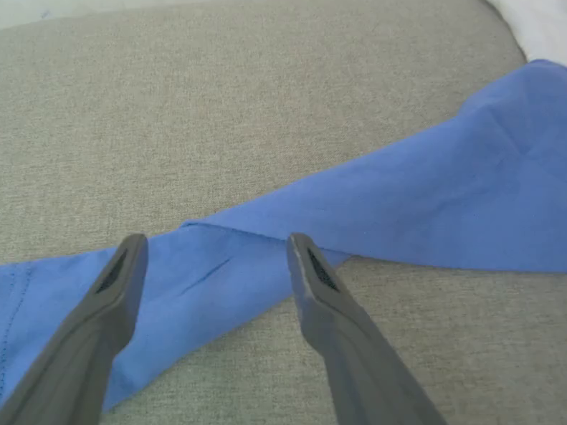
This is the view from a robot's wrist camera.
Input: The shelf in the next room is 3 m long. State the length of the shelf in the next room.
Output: 3 m
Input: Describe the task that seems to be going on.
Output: The gripper seems to be handling or folding a piece of fabric.
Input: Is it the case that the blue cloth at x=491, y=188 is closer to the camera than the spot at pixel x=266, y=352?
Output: no
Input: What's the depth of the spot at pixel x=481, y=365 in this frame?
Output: 150 mm
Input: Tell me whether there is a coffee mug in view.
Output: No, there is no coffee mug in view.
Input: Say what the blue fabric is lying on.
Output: The blue fabric is lying on a greyish-beige woven-looking surface.
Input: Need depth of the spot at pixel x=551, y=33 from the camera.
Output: 250 mm
